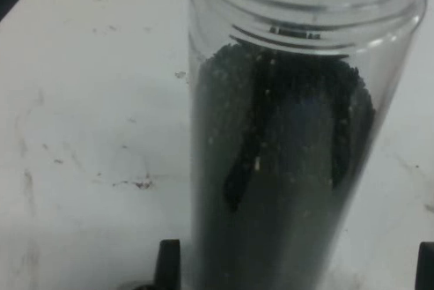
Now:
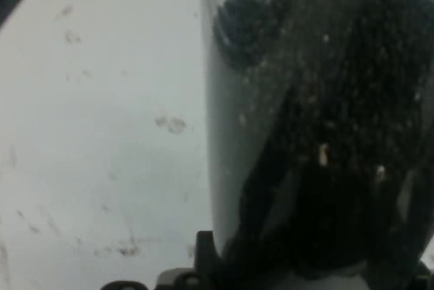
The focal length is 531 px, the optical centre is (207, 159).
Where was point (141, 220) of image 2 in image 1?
[156, 159]
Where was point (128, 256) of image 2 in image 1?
[143, 189]
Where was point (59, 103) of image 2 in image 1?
[85, 53]
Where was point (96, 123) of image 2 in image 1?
[119, 73]
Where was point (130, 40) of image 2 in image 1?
[155, 0]
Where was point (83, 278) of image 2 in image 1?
[100, 204]
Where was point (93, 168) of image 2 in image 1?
[114, 112]
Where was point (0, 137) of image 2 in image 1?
[29, 80]
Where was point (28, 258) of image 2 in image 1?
[51, 185]
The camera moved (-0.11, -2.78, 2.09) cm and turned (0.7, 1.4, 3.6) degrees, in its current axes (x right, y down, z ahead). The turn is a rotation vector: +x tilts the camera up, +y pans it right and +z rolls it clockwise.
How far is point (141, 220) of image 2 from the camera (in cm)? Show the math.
Match in image 1: (156, 159)
Lens distortion: small
Corrected for the turn = (156, 159) rotated by (-0.7, -1.4, -3.6) degrees = (143, 169)
Shift in y = 169 - 220 = -51 px
Pixels from centre = 169 - 159 = 10 px
Depth = (focal length * move down - pixels from centre * move ahead) / shift = (531 * (-2.78) - 10 * 2.09) / (-51) = (-1476.18 - 20.9) / (-51) = -1497.08 / (-51) = 29.4 cm
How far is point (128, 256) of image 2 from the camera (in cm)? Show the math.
Match in image 1: (143, 189)
Lens distortion: small
Corrected for the turn = (143, 189) rotated by (-0.7, -1.4, -3.6) degrees = (132, 200)
Shift in y = 200 - 256 = -56 px
Pixels from centre = 200 - 159 = 41 px
Depth = (focal length * move down - pixels from centre * move ahead) / shift = (531 * (-2.78) - 41 * 2.09) / (-56) = (-1476.18 - 85.69) / (-56) = -1561.87 / (-56) = 27.9 cm
